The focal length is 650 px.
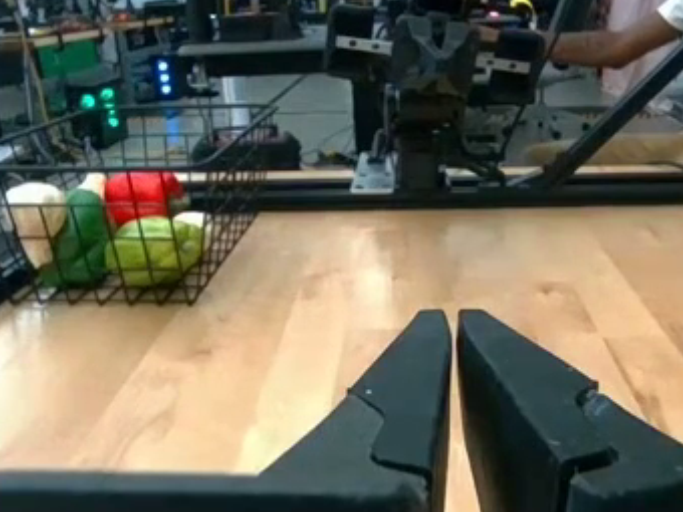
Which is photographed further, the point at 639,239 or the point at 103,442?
the point at 639,239

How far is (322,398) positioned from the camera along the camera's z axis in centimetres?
41.7

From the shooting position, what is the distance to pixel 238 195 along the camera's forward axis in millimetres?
773

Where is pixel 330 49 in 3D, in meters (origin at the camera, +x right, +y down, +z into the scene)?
(-0.009, -0.180, 0.564)

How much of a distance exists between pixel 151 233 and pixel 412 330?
1.611ft

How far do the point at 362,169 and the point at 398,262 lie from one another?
9.30 inches

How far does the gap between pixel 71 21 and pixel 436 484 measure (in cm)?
464.1

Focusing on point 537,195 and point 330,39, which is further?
point 537,195

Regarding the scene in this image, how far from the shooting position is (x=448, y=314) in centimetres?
50.6

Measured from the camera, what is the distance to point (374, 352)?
464 millimetres

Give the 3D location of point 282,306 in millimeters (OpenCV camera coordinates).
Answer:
(-47, 40, 537)

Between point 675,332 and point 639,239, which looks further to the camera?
point 639,239

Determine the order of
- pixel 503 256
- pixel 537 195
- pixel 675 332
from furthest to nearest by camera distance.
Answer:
pixel 537 195 → pixel 503 256 → pixel 675 332

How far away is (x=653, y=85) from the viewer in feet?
2.219

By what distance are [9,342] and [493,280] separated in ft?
1.269

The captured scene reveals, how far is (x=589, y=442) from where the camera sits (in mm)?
63

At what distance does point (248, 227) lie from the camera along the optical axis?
28.09 inches

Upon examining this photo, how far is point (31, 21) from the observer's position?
4.017m

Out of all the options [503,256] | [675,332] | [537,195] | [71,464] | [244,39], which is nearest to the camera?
[71,464]

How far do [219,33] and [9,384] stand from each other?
1186 millimetres

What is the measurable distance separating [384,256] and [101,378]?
276mm

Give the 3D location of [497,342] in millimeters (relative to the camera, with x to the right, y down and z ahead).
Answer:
(22, 12, 91)

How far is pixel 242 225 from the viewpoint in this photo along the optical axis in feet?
2.347
